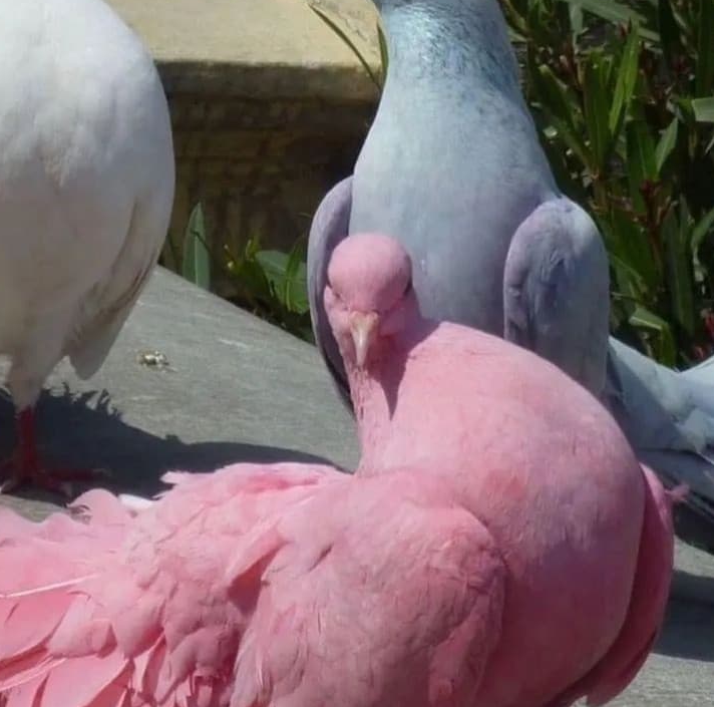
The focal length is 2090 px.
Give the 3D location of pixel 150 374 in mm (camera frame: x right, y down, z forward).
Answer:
(-450, 46, 4566)

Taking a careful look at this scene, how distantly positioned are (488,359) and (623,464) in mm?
188

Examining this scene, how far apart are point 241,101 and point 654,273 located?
73.3 inches

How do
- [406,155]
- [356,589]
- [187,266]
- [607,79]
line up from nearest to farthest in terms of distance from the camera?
[356,589], [406,155], [607,79], [187,266]

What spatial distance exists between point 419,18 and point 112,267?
72cm

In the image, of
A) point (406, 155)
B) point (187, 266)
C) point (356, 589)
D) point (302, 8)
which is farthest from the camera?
point (302, 8)

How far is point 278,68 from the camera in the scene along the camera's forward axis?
6.19 m

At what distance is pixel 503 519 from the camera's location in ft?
7.02

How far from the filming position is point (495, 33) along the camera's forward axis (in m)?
3.39

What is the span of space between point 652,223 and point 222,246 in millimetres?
1938

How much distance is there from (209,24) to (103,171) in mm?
3152

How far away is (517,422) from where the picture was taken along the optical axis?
2.21 metres

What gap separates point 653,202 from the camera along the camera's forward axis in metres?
4.74

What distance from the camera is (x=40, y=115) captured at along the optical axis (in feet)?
11.2

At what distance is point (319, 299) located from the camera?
3.46 m

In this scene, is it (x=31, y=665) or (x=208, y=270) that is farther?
(x=208, y=270)

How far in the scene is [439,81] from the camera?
3.31 metres

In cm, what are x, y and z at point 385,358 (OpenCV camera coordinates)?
(3, 1, 232)

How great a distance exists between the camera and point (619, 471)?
2223 mm

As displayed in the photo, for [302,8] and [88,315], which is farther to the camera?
[302,8]

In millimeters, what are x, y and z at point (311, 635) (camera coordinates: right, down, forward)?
(-47, 290, 2149)

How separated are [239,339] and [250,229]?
164 cm
